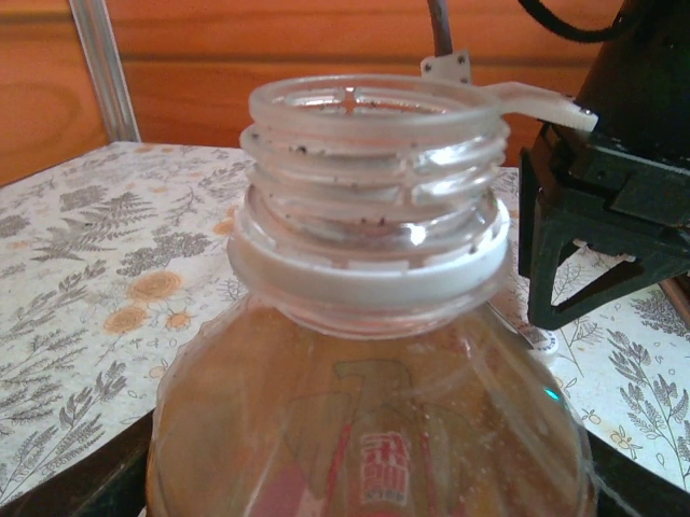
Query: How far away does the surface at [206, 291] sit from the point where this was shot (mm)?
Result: 324 mm.
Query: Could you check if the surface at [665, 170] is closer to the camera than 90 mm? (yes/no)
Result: No.
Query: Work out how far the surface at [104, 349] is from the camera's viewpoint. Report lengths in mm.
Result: 270 mm.
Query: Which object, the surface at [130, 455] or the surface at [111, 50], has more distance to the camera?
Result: The surface at [111, 50].
